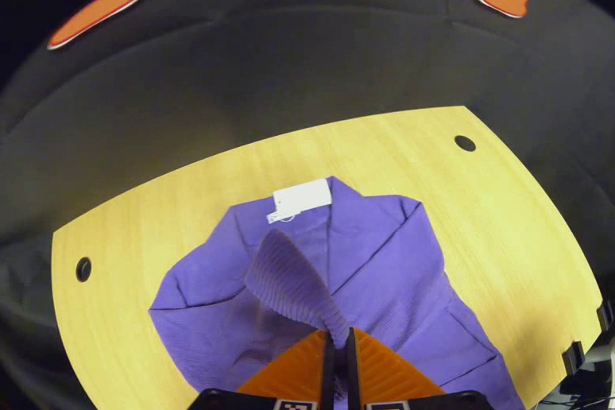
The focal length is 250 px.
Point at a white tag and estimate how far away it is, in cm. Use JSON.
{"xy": [304, 196], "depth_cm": 42.1}
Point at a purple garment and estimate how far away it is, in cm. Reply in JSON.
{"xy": [364, 240], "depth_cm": 39.2}
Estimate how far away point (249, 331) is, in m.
0.301
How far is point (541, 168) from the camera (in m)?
0.575
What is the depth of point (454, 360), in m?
0.311
